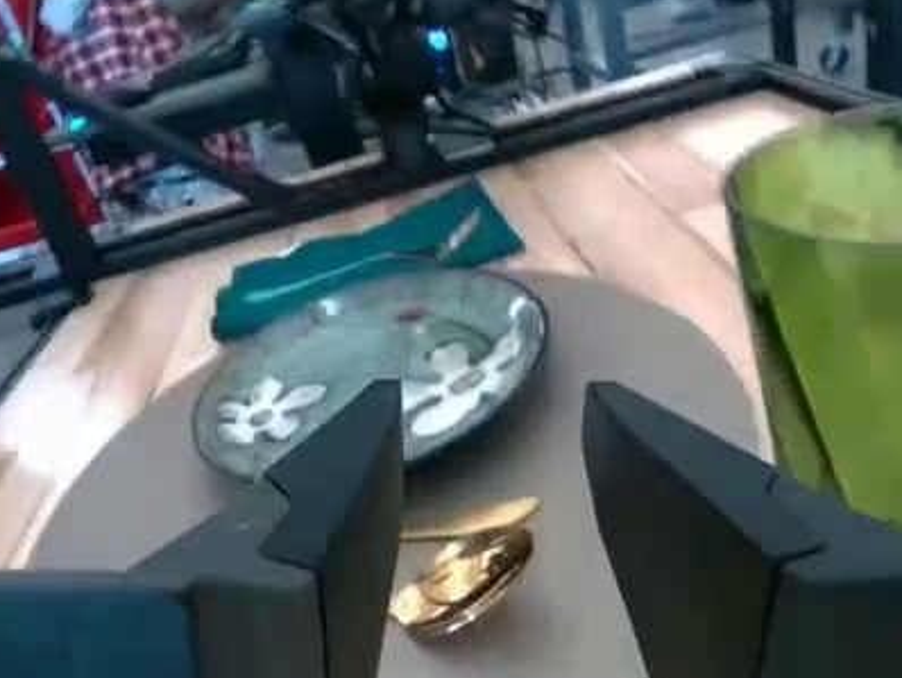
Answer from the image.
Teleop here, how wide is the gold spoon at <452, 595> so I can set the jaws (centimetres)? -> about 2.8 centimetres
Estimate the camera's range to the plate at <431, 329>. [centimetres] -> about 48.0 centimetres
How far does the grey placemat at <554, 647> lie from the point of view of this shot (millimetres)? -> about 259 millimetres
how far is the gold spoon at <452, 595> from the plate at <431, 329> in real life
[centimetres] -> about 22.4 centimetres
